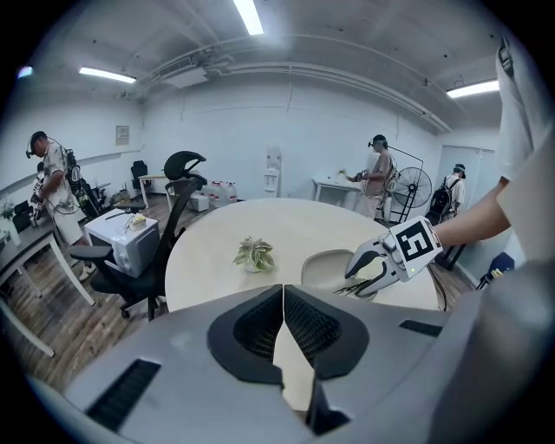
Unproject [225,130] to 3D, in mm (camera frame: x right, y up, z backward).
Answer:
(-1110, 1906, -2299)

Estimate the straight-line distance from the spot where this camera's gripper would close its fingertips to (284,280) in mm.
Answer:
211

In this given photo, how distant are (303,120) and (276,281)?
2.826m

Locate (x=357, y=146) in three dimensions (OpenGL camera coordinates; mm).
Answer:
(1591, 1541, -2215)

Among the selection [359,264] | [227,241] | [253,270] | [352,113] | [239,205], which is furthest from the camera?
[352,113]

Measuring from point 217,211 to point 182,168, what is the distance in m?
0.265

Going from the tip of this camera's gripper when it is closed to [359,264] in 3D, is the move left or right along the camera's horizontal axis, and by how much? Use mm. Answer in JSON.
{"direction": "right", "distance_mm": 175}

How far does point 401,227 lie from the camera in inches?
8.02

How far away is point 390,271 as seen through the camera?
0.200 meters

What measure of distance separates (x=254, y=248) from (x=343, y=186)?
2.270 m

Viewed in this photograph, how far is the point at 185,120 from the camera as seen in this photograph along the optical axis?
219.5 cm

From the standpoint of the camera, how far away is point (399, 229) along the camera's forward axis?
20.3cm

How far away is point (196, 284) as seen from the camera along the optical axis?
9.85 inches

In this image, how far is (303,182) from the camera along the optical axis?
8.713 ft

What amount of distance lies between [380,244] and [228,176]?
9.786ft

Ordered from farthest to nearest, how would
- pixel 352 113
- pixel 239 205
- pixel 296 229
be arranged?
pixel 352 113 → pixel 239 205 → pixel 296 229

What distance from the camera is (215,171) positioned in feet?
8.720

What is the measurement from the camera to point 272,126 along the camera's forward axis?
2.226 metres

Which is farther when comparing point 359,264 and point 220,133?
point 220,133

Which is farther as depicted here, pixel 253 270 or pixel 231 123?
pixel 231 123

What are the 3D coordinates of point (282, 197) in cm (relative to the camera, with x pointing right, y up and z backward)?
(6.6, 53.7, -282.6)

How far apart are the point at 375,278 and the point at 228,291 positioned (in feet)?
1.016

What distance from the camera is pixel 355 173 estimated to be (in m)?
2.460

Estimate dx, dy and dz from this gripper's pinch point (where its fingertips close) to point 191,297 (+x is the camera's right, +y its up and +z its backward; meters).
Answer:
(-0.191, -0.103, -0.111)

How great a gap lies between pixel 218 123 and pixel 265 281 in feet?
10.494

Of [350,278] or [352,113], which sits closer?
[350,278]

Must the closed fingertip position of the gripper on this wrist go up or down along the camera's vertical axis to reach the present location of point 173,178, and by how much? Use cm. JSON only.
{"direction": "up", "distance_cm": 25.1}
